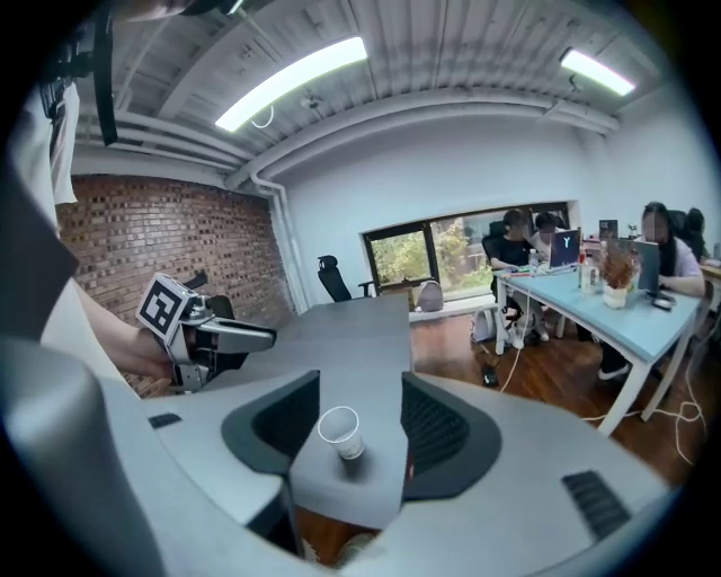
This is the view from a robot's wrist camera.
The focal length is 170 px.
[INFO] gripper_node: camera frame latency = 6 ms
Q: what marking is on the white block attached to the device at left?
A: It has a black-and-white square fiducial-style marker.
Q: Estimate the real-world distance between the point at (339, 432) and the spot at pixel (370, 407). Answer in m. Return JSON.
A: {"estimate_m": 0.11}
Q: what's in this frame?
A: A fisheye view of an office with a gripper's jaws around a cup on a dark table, another hand-worn gripper on the left, and people working at a light blue desk on the right.
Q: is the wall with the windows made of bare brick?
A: No, it's plain white.
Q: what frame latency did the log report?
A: 6 ms
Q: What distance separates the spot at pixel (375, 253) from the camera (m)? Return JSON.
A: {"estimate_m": 2.40}
